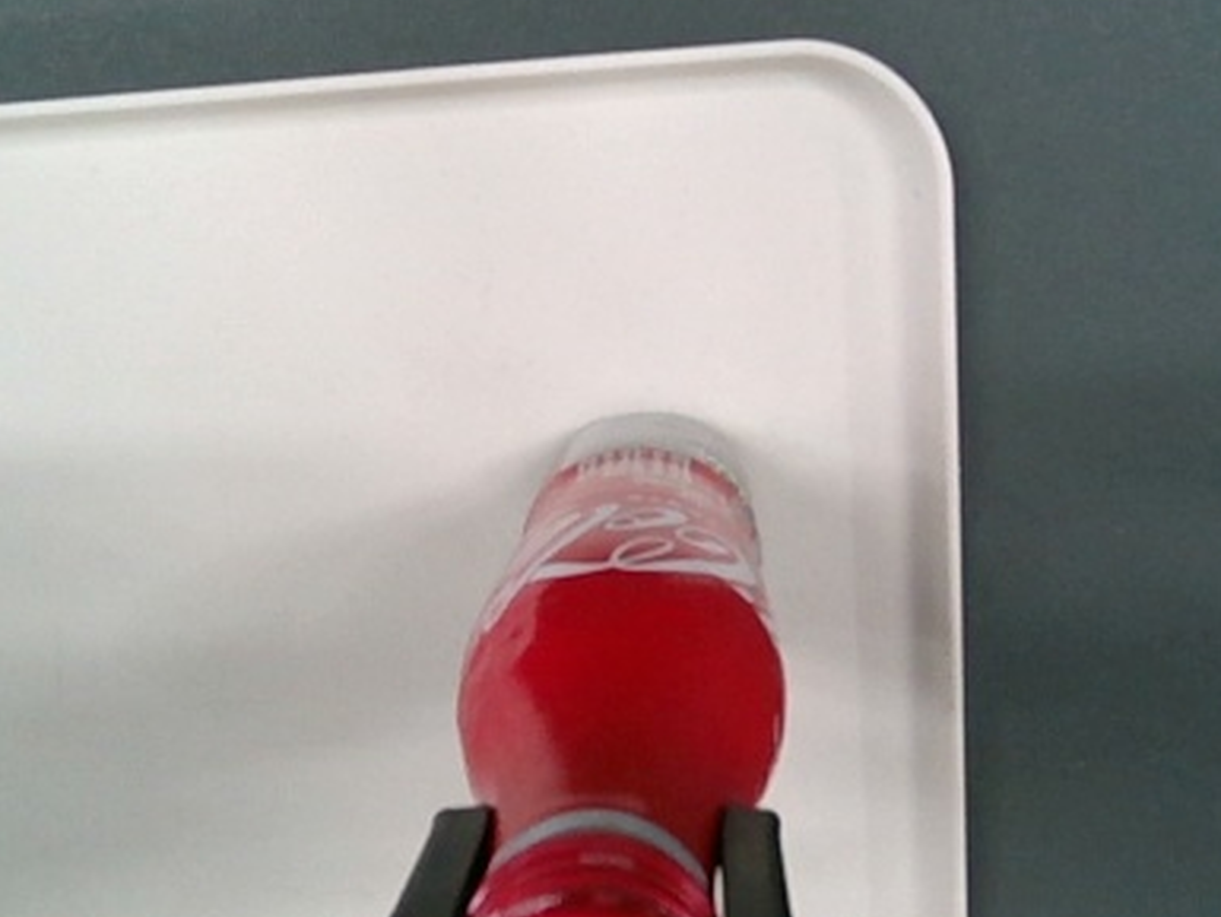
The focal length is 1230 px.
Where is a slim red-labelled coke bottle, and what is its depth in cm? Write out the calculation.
Location: (616, 648)
Opposite edges: (483, 799), (756, 799)
Span in the image = 756 - 483 = 273 px
Actual span ≈ 3.5 cm
Depth = focal length * actual span / span in the image = 1230 * 3.5 / 273 = 15.8 cm
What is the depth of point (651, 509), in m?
0.212
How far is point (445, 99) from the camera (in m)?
0.278
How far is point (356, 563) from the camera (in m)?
0.304
